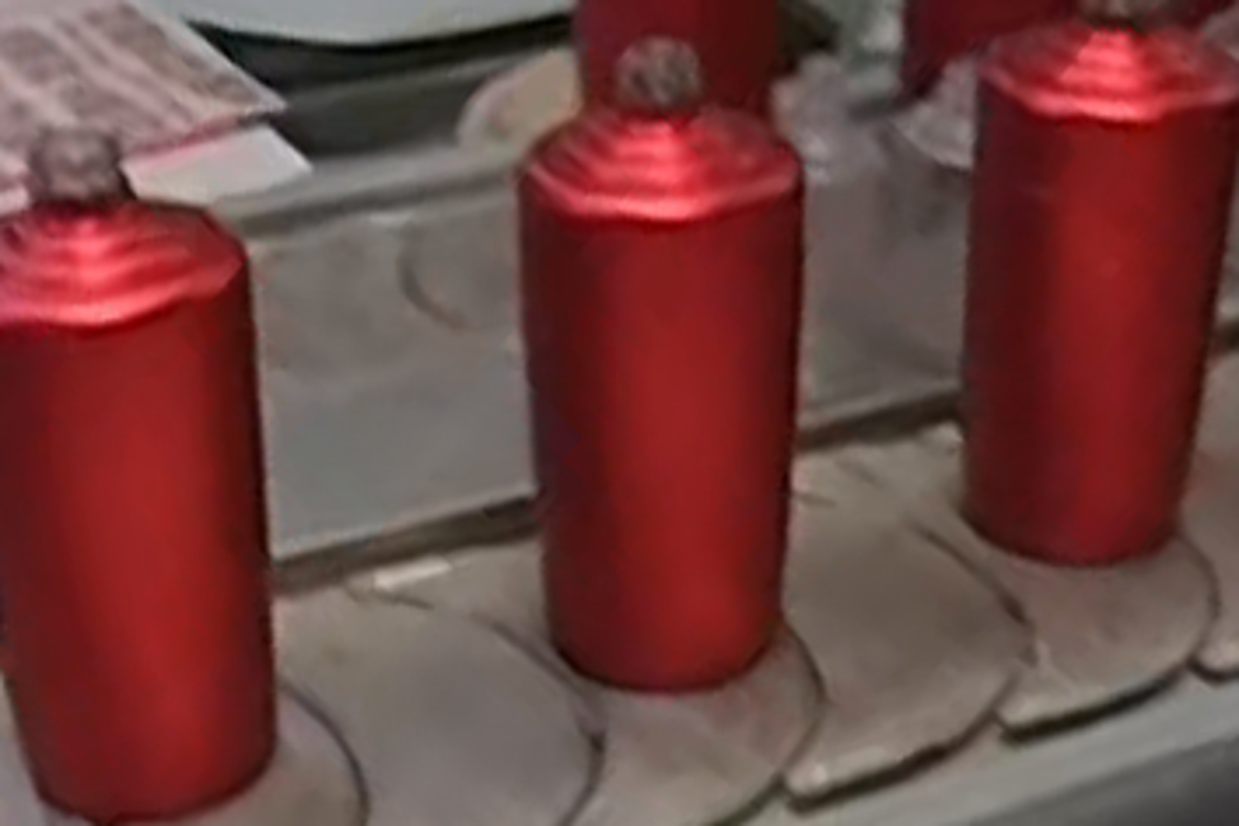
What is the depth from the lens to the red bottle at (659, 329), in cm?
72.2
